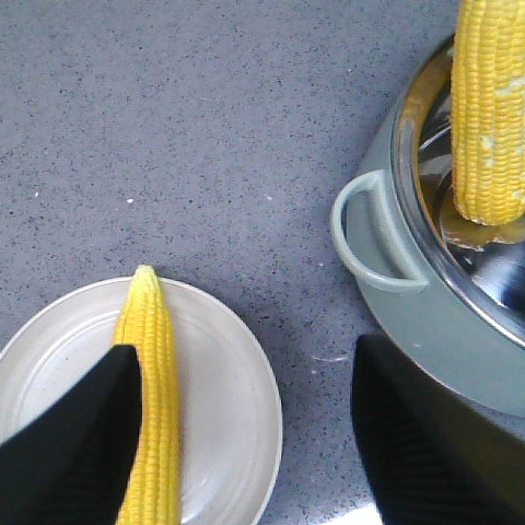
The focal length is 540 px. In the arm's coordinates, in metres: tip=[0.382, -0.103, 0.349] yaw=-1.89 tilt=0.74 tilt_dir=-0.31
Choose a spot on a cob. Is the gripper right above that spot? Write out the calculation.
Cob: pixel (494, 106)
Where the gripper would land: (235, 423)
Error right in the picture ≈ 0.143 m
Error up in the picture ≈ 0.166 m
Picture right, in the arm's axes = (cos(yaw), sin(yaw)) = (cos(-1.89), sin(-1.89)) = (-0.314, -0.949)
Picture up, in the arm's axes = (-sin(yaw), cos(yaw)) = (0.949, -0.314)
Move = error right × picture right + error up × picture up = 0.143 × (-0.314, -0.949) + 0.166 × (0.949, -0.314) = (0.113, -0.188) m
Goal = tip + move = (0.382, -0.103) + (0.113, -0.188) = (0.495, -0.291) m
Distance to move = √(0.113² + (-0.188)²) = 0.219 m
Lined up (within 0.02 m)? 0.219 ≥ 0.02, so no
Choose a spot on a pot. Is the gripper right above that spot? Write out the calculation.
Pot: pixel (497, 311)
Where the gripper would land: (235, 423)
Error right in the picture ≈ 0.129 m
Error up in the picture ≈ 0.049 m
Picture right, in the arm's axes = (cos(yaw), sin(yaw)) = (cos(-1.89), sin(-1.89)) = (-0.314, -0.949)
Picture up, in the arm's axes = (-sin(yaw), cos(yaw)) = (0.949, -0.314)
Move = error right × picture right + error up × picture up = 0.129 × (-0.314, -0.949) + 0.049 × (0.949, -0.314) = (0.006, -0.138) m
Goal = tip + move = (0.382, -0.103) + (0.006, -0.138) = (0.388, -0.241) m
Distance to move = √(0.006² + (-0.138)²) = 0.138 m
Lined up (within 0.02 m)? 0.138 ≥ 0.02, so no
